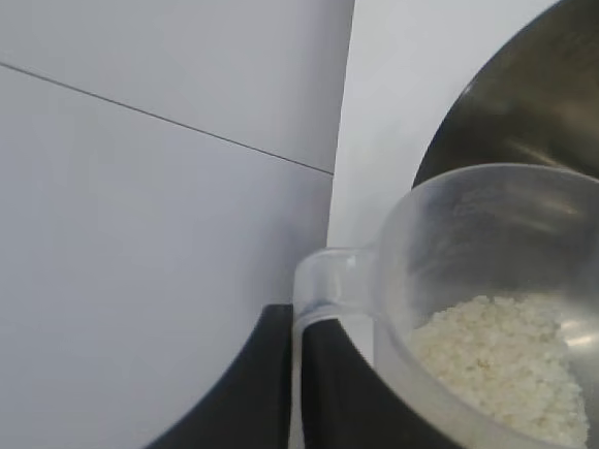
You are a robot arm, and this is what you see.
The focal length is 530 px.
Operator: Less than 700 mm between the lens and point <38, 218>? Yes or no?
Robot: yes
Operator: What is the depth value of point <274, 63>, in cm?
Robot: It's about 57.1 cm away.
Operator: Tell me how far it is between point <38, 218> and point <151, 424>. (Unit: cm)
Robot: Roughly 19.4 cm.
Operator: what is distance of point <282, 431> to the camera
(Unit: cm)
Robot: Around 7.3 cm.
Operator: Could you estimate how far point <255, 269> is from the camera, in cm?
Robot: Around 52.6 cm.
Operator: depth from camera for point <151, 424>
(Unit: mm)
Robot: It's 449 mm away.
